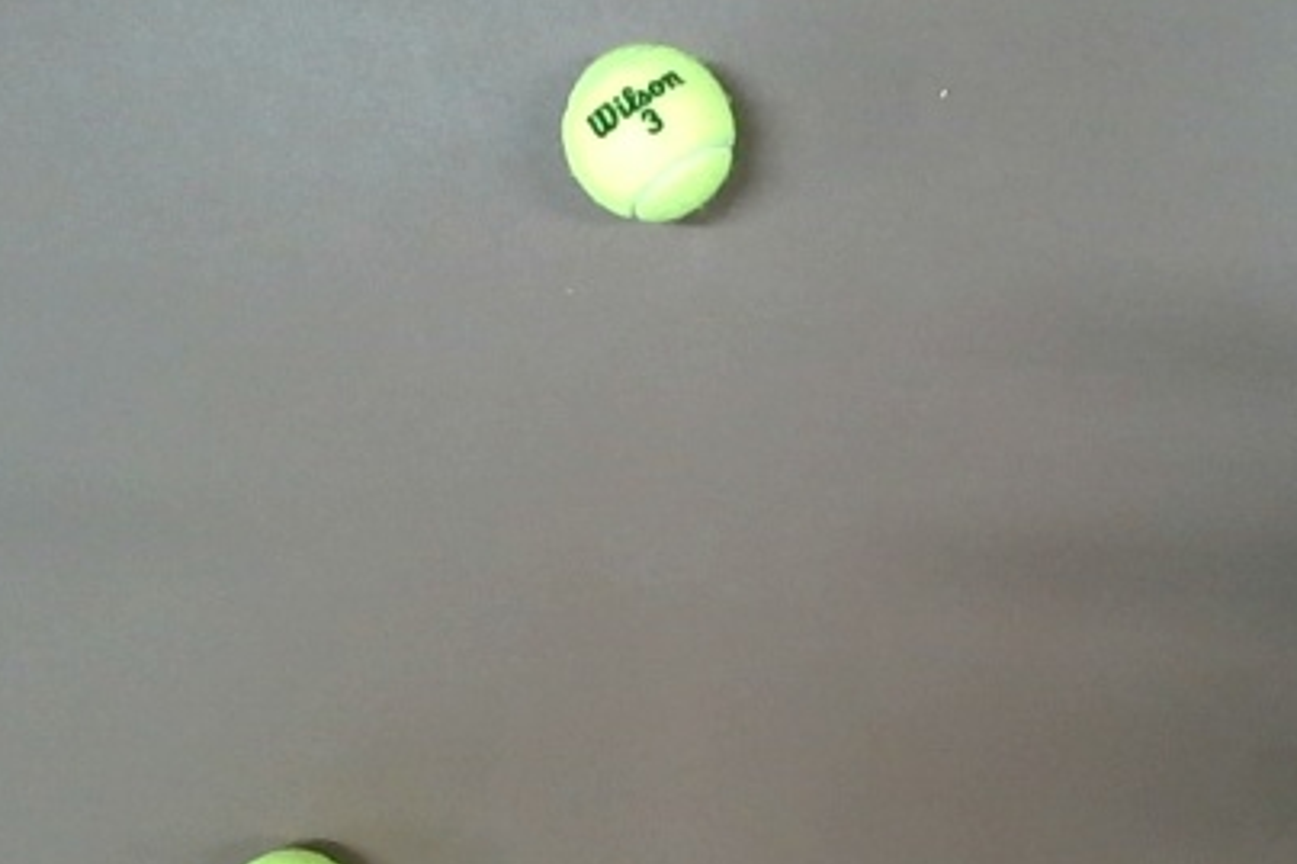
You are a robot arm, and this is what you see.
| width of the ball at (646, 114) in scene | 2.6 in |
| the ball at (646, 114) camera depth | 18.9 in |
